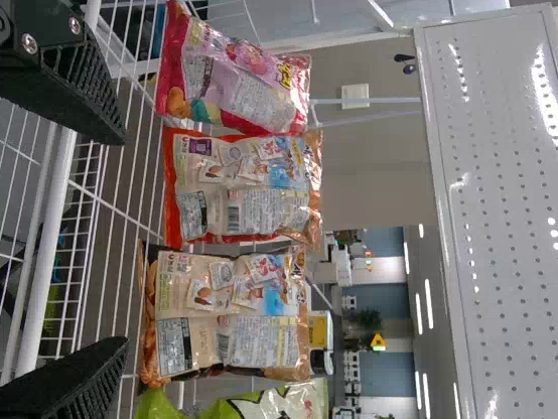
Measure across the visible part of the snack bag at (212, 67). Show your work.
True size ≈ 21.8 cm
Opposite edges: (161, 56), (309, 89)
Apparent size = √((309 − 161)² + (89 − 56)²) = 152 px
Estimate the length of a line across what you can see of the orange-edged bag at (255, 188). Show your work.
True size ≈ 20.1 cm
Opposite edges: (166, 188), (320, 188)
Apparent size = 320 − 166 = 154 px
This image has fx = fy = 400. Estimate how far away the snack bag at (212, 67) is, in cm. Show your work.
Distance = focal length × true size ÷ apparent size = 400 × 21.8 ÷ 152 = 57.4 cm
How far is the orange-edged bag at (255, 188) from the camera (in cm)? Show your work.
Distance = focal length × true size ÷ apparent size = 400 × 20.1 ÷ 154 = 52.2 cm
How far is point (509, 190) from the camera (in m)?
0.504
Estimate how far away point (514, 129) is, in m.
0.526
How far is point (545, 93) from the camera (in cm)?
53.2
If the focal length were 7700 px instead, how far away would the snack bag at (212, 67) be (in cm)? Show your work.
Distance = focal length × true size ÷ apparent size = 7700 × 21.8 ÷ 152 = 1104.3 cm
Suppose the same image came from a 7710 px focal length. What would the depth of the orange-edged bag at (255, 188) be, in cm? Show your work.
Distance = focal length × true size ÷ apparent size = 7710 × 20.1 ÷ 154 = 1006.3 cm
